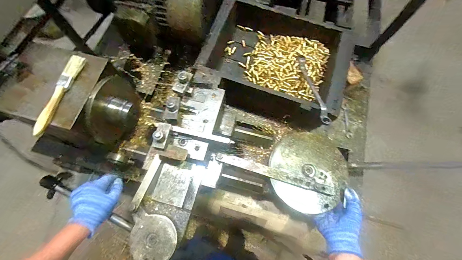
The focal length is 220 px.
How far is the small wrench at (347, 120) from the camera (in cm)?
72.3
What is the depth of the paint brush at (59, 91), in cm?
40.2
